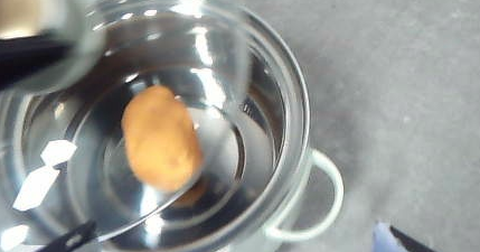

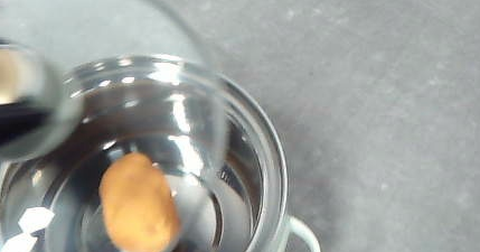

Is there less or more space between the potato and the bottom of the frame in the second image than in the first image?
Less.
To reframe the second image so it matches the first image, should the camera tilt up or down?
Down.
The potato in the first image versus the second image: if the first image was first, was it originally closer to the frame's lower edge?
No.
